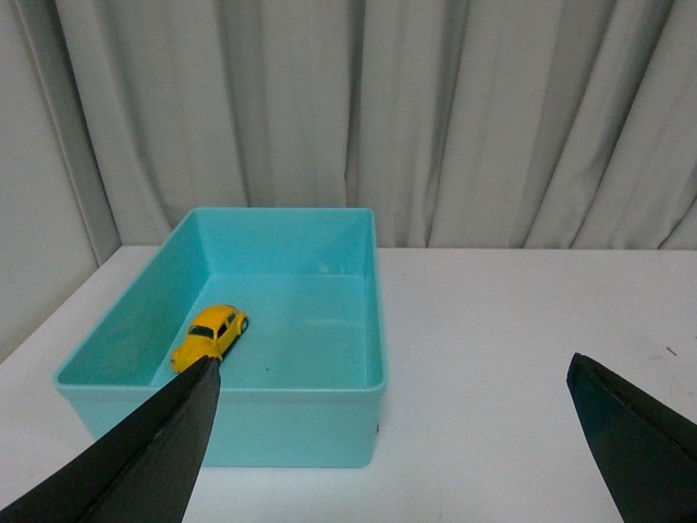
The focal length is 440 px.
The camera's distance to the yellow beetle toy near (210, 336) comes out to 0.43 metres.
Along the camera's viewing axis, the spot at pixel (450, 204) is 0.62 metres out.
The distance from the camera to the spot at pixel (452, 479) is 0.35 metres.
The distance between the lens and the spot at pixel (426, 489) is 0.34 metres.
